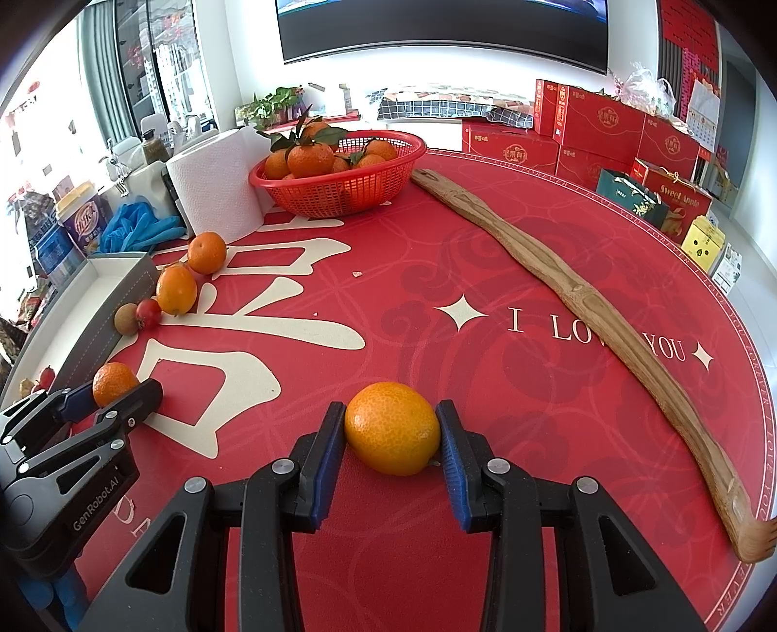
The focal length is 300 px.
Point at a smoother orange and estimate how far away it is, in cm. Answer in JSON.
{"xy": [392, 428], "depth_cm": 9.6}
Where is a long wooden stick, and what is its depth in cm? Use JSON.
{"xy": [582, 311], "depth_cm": 15.1}
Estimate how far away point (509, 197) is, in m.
0.262
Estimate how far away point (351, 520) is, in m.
0.101
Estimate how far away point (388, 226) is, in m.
0.232
